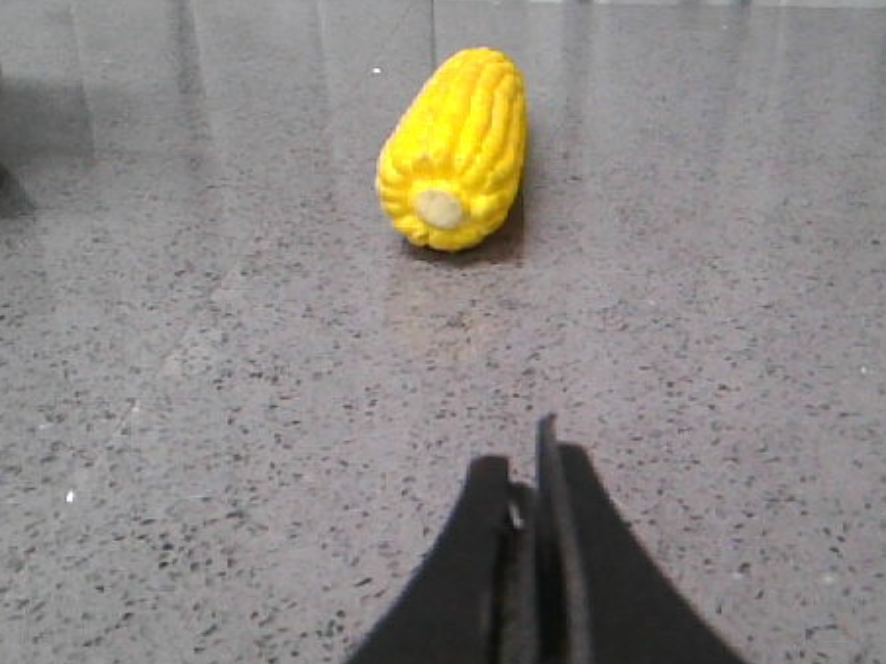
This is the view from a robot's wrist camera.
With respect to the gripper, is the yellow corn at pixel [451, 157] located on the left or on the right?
left
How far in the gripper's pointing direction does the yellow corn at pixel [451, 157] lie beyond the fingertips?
~8.9in
